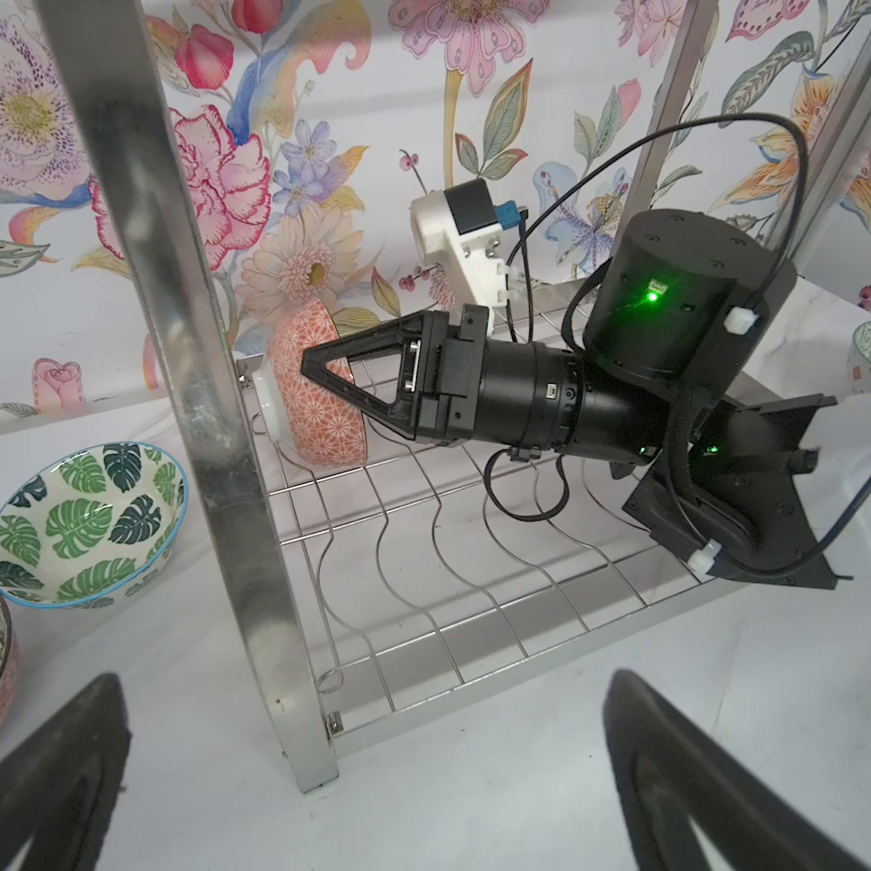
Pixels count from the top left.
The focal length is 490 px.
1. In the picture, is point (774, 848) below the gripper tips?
Yes.
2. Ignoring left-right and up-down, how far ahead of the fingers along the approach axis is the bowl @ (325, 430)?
About 0.206 m.
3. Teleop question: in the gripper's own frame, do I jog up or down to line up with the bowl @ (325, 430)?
Down.
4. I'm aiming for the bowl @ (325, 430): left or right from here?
Left.
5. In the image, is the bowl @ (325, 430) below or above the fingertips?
Above.
